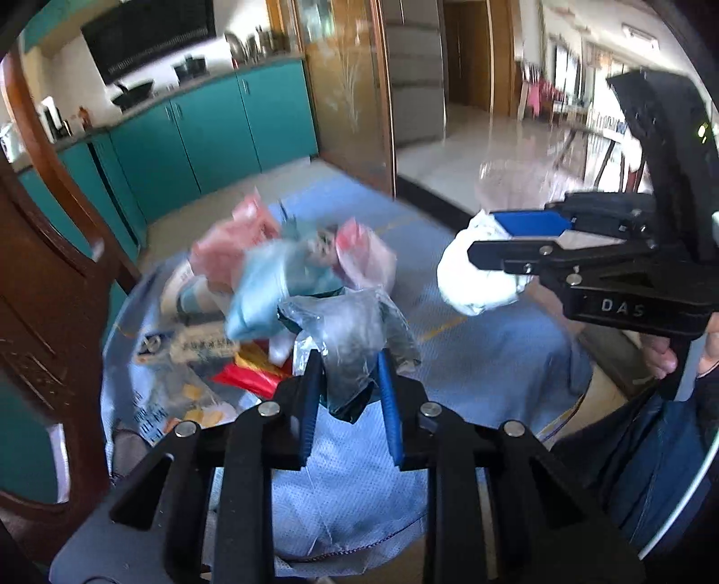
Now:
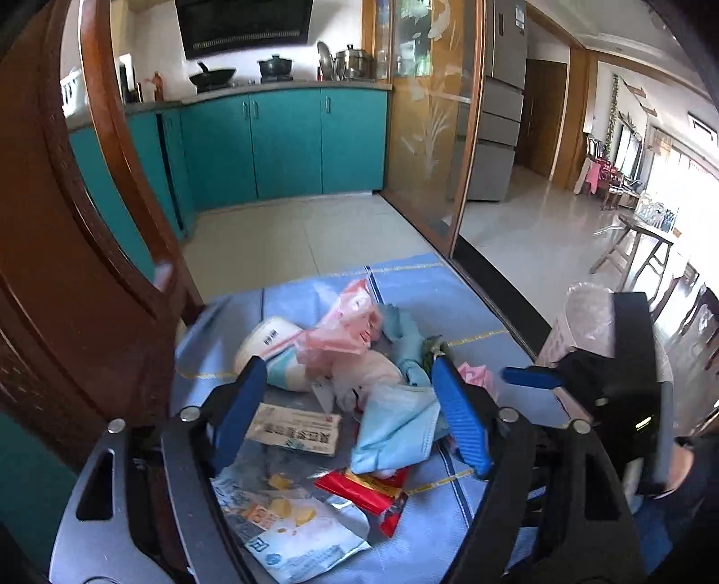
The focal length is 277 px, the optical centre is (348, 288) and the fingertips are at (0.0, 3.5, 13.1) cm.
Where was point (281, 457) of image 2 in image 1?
[196, 369]
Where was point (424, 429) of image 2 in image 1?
[278, 271]
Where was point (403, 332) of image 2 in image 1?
[301, 235]
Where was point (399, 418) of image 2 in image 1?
[258, 272]
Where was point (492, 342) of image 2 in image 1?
[403, 228]
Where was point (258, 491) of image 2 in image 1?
[175, 405]
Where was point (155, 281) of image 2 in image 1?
[92, 257]
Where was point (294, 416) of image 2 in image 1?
[204, 330]
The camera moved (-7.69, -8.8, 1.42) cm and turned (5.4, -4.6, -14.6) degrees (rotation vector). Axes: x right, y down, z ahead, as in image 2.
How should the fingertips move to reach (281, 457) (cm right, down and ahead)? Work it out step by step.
In image 1: (196, 369)
Lens distortion: too large to triangulate
Estimated depth ≈ 20.2 cm
Right of the camera ≈ -5.8 cm
Down from the camera ≈ 14.5 cm
Offset = (right, down, depth) − fingertips = (-5.8, 14.5, 20.2) − (0.0, 3.5, 13.1) = (-5.8, 11.0, 7.1) cm
Would the fingertips close on that exact spot? no
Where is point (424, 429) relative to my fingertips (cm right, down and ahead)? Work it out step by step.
In image 1: (278, 271)
Lens distortion: too large to triangulate
Estimated depth ≈ 16.2 cm
Right of the camera ≈ 5.1 cm
Down from the camera ≈ 9.3 cm
Offset = (right, down, depth) − fingertips = (5.1, 9.3, 16.2) − (0.0, 3.5, 13.1) = (5.1, 5.8, 3.1) cm
Would the fingertips close on that exact spot? no
